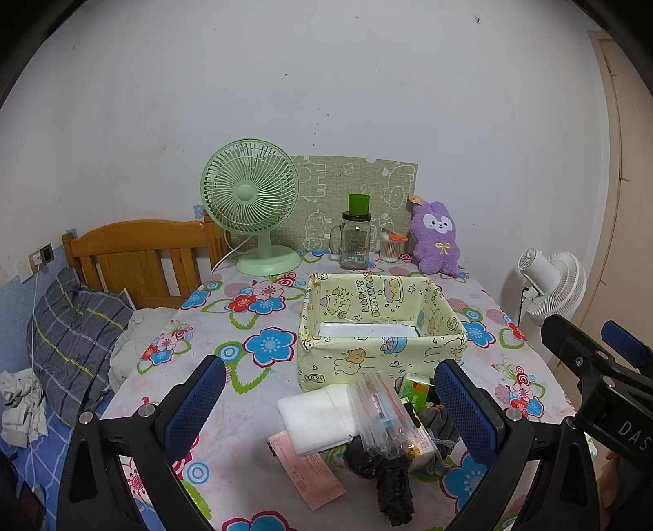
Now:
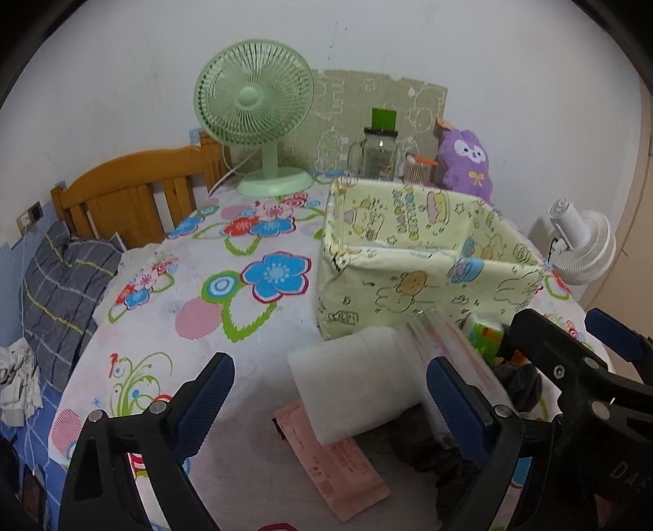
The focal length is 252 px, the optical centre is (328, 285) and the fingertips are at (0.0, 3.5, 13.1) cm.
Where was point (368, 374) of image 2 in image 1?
[327, 413]
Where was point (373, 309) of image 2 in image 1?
[333, 372]
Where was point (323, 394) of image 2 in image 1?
[299, 425]
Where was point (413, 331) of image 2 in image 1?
[359, 386]
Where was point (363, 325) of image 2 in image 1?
[328, 383]
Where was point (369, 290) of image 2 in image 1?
[329, 361]
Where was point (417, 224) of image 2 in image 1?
[377, 304]
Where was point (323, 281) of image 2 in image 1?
[299, 355]
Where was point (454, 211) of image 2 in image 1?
[407, 291]
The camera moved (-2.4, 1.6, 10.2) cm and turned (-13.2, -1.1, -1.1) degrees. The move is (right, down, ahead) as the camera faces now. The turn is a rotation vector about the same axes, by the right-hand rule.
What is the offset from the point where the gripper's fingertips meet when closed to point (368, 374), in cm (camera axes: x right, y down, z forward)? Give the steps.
Match in image 1: (327, 413)
Lens distortion: too large to triangulate
Depth by eye ≈ 15.7 cm
Right of the camera ≈ 2.6 cm
Down from the camera ≈ 5.9 cm
From the fingertips = (right, down, depth) - fingertips = (2.6, 5.9, 15.7) - (0.0, 3.5, 13.1) = (2.6, 2.4, 2.6) cm
Between the fingers? no
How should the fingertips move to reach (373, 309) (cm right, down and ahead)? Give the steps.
Match in image 1: (333, 372)
Lens distortion: small
With the camera's turn undone = (333, 372) rotated by (13.2, 1.1, 1.1) degrees = (336, 311)
Parallax in x = 336 - 373 = -37 px
Pixels from centre = 336 - 328 = 8 px
Depth = (focal length * move right - pixels from centre * move ahead) / parallax = (252 * (-2.4) - 8 * 10.2) / (-37) = (-604.8 - 81.6) / (-37) = -686.4 / (-37) = 18.6 cm
Right of the camera = (x - centre x) * depth / focal length = (373 - 328) * 18.6 / 252 = 3.3 cm
Down from the camera = (y - centre y) * depth / focal length = (309 - 285) * 18.6 / 252 = 1.8 cm
From the fingertips = (right, down, depth) - fingertips = (3.3, 1.8, 18.6) - (0.0, 3.5, 13.1) = (3.3, -1.7, 5.5) cm
Between the fingers? no
